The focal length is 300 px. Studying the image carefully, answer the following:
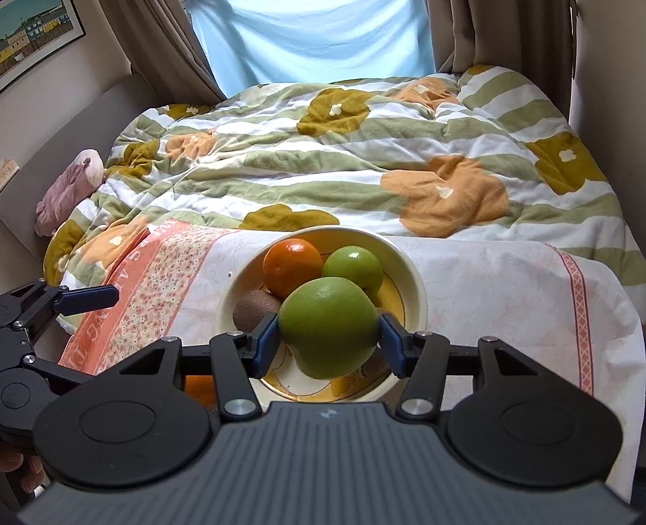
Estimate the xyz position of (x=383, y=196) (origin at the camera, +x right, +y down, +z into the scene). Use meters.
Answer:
(0.121, -0.110, 0.625)

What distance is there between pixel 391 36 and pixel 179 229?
1252mm

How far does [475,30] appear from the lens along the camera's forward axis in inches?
29.01

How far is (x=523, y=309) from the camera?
24.3 centimetres

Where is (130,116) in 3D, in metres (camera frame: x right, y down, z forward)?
(-1.025, -0.685, 1.217)

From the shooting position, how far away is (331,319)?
120 mm

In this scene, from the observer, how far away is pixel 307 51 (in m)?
1.253

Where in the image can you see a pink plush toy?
(69, 190)

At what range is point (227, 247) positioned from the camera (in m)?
0.398

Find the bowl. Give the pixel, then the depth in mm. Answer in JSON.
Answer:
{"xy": [412, 275], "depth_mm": 263}

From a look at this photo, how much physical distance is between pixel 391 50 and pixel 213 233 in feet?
4.051

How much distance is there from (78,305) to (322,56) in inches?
57.91

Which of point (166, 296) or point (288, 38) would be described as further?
point (288, 38)

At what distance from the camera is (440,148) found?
68.0 cm

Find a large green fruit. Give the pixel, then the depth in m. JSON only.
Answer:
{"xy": [329, 331], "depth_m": 0.119}

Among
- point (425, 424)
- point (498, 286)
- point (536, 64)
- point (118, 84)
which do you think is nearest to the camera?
point (425, 424)

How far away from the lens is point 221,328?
0.275 m

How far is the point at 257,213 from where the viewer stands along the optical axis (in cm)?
73.1

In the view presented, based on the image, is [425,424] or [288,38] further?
[288,38]

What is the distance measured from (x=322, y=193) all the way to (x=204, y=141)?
62.8 centimetres
